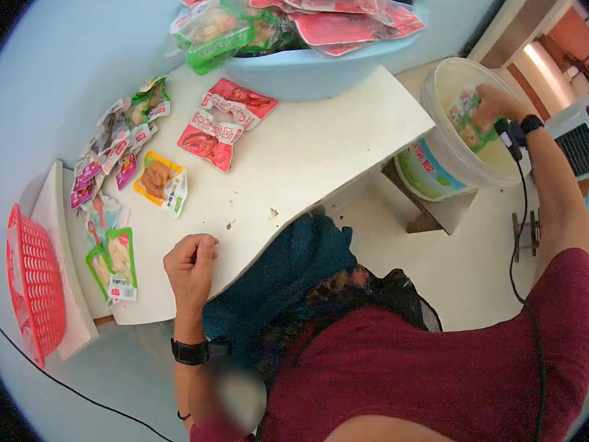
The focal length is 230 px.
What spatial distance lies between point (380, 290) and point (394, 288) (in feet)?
0.11

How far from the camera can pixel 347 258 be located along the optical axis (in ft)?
1.53

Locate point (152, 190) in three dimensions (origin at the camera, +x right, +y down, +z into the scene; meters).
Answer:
(-0.252, -0.053, 0.343)

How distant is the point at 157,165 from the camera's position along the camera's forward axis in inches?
13.44

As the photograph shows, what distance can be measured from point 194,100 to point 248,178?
7.80 inches

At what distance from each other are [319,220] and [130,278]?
0.41 metres

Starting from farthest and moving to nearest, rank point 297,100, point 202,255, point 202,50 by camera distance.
point 297,100 → point 202,255 → point 202,50

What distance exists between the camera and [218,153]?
331 millimetres

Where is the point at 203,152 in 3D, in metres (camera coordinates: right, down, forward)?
(-0.149, -0.111, 0.337)

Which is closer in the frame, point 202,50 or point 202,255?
point 202,50

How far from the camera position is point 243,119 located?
338 mm

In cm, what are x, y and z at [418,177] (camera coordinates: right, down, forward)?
(32.6, -11.4, 52.6)

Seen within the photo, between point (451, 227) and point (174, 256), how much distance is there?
0.71 meters

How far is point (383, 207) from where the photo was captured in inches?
35.70

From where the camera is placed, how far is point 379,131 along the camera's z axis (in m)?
0.32

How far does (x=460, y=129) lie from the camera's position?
35.9cm

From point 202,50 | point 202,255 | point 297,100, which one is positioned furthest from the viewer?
point 297,100

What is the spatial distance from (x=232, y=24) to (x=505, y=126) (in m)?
0.40

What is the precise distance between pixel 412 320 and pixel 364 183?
0.61 meters

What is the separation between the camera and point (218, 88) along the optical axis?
0.34 m

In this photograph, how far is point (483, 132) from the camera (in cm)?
31.2
